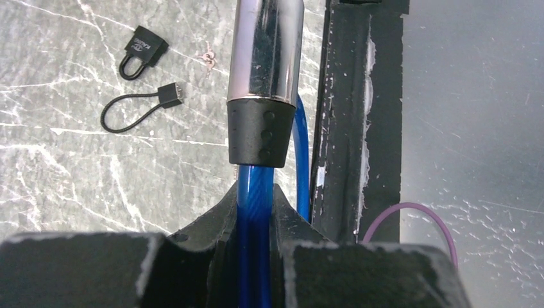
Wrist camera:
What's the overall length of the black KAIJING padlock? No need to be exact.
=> 87 mm
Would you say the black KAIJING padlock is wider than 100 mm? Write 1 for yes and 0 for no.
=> 0
